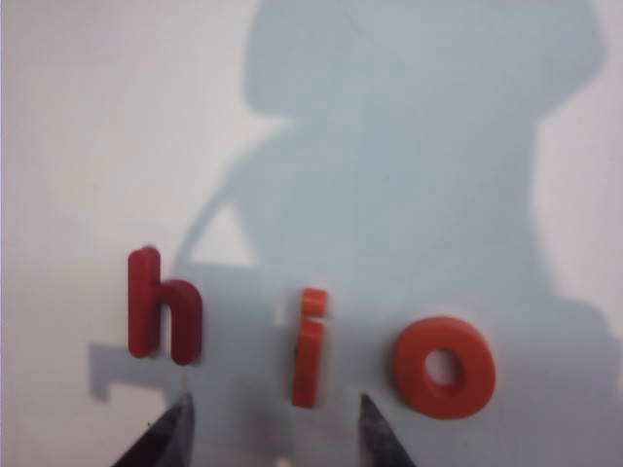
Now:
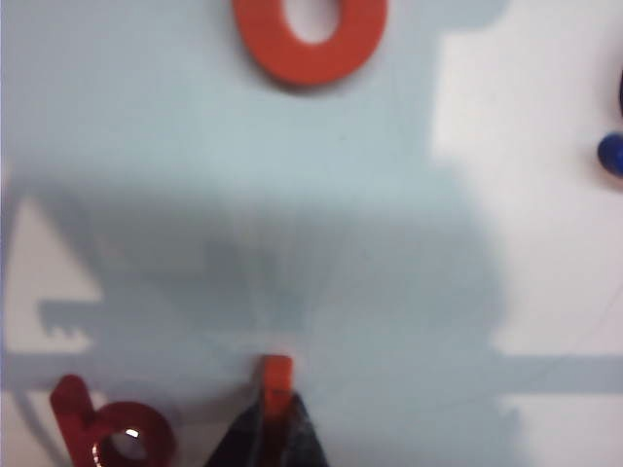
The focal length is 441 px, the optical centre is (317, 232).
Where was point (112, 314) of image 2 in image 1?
out of view
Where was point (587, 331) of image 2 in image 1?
out of view
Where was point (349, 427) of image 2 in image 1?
out of view
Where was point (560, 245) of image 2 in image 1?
out of view
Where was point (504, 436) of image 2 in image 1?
out of view
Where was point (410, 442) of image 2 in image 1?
out of view
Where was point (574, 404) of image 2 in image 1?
out of view
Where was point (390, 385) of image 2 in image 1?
out of view
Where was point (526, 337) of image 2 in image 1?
out of view
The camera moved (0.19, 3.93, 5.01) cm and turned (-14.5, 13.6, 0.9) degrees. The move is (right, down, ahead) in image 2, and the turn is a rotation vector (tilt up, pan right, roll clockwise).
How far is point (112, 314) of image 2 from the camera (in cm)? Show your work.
Match in image 1: out of view, so can't triangulate
Estimated depth ≈ 9.5 cm
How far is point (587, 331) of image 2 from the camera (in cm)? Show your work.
Match in image 1: out of view, so can't triangulate
Estimated depth ≈ 9.7 cm
